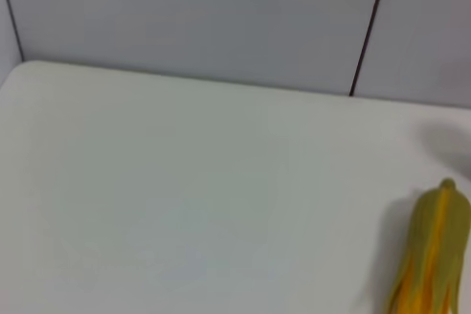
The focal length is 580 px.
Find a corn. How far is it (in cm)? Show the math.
Position in the image: (427, 274)
Edges: (398, 273), (460, 280)
Span in pixels = √((460 − 398)² + (280 − 273)²) = 62 px
Actual span ≈ 4.5 cm
Depth = focal length × actual span / span in pixels = 580 × 4.5 / 62 = 42.1 cm
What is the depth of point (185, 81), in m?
0.635
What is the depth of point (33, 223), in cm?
47.9
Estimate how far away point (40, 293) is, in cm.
43.1
